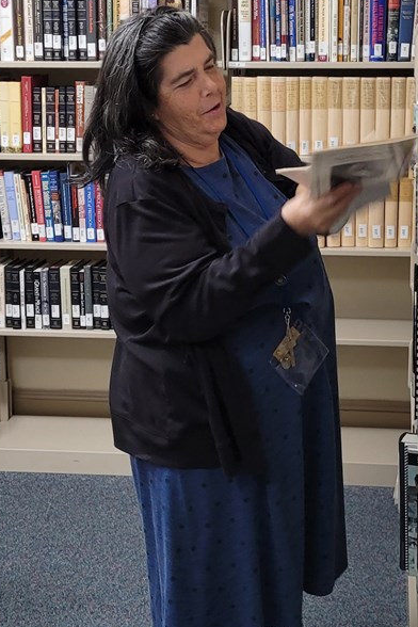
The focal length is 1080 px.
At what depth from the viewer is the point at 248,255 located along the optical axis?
64.2 inches

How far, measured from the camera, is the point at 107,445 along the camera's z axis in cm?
392

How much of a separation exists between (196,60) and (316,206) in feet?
1.42

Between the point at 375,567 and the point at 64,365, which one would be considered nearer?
the point at 375,567

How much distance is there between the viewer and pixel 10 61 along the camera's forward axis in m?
3.75

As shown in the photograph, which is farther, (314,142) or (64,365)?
(64,365)

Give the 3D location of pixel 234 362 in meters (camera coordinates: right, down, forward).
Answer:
(0.04, 0.08, 1.79)

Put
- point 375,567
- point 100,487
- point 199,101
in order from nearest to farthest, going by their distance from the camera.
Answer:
point 199,101, point 375,567, point 100,487

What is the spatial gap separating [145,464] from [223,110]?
63 centimetres

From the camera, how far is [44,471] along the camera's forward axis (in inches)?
153

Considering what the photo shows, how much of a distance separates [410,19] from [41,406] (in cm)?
204

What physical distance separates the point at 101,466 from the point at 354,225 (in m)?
1.24

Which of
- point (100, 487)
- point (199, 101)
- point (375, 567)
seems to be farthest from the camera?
point (100, 487)

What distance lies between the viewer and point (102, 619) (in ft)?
9.22

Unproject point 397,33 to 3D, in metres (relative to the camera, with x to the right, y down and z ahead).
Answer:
(0.62, -0.92, 3.58)

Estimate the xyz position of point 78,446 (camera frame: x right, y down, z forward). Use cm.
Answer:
(-48, 48, 391)

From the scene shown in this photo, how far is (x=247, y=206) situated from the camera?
1.87 metres

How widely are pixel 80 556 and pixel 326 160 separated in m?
2.08

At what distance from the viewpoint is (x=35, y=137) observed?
3814mm

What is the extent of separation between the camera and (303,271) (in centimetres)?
189

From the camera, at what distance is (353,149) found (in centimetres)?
138

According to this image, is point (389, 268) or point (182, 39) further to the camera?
point (389, 268)

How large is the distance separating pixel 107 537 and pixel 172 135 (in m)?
1.79
